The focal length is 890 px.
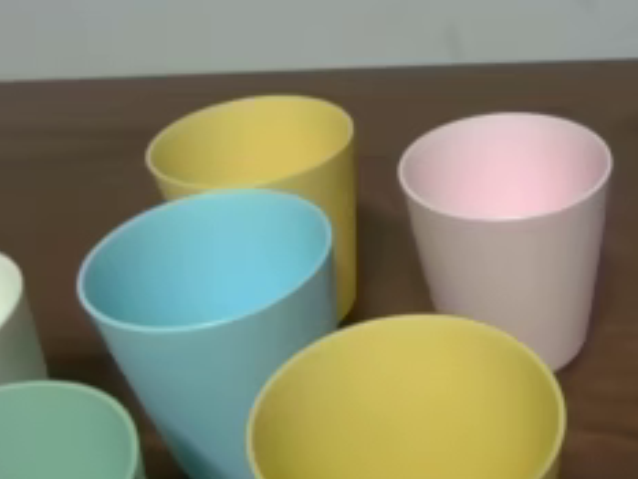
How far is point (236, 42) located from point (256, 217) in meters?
0.311

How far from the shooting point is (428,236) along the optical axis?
1.031 ft

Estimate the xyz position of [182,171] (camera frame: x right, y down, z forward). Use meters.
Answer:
(-0.051, -0.027, 0.369)

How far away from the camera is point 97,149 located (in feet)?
1.826

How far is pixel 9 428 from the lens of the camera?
0.832ft

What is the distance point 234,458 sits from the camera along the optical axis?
300mm

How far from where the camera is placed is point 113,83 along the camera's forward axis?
2.092 feet

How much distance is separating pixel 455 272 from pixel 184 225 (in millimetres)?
96

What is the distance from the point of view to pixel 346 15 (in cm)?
58.7

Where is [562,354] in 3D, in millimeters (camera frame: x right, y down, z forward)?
(94, 45, 335)

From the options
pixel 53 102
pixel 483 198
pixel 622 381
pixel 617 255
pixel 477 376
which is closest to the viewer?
pixel 477 376

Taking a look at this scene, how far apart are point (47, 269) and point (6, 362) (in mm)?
173

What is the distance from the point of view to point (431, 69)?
59.0 cm

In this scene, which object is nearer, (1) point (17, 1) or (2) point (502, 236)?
(2) point (502, 236)

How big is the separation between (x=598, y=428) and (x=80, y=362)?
213mm

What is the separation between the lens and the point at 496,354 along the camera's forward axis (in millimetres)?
230

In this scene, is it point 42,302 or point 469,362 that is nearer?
point 469,362

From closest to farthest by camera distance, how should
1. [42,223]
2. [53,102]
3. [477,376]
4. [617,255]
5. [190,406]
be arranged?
[477,376], [190,406], [617,255], [42,223], [53,102]

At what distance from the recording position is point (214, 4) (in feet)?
1.973

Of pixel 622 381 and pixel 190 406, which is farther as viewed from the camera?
pixel 622 381

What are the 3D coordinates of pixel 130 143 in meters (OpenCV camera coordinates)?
(-0.106, -0.056, 0.558)

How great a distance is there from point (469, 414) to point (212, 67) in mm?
430

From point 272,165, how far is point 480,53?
0.253 metres
